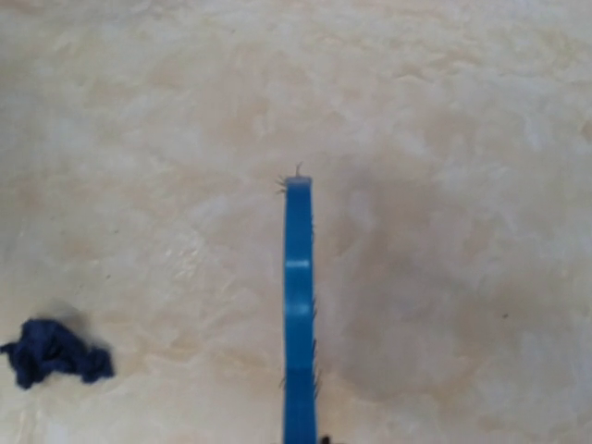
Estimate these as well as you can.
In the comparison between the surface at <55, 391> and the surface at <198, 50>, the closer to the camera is the surface at <55, 391>.
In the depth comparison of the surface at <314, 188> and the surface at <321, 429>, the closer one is the surface at <321, 429>.
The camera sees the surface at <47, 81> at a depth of 28.0 centimetres.
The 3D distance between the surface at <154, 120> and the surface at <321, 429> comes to 20.0 centimetres.
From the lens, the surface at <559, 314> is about 26.1 centimetres away.
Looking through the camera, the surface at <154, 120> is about 27.7 centimetres away.
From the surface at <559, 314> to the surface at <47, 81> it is 35.4 centimetres.
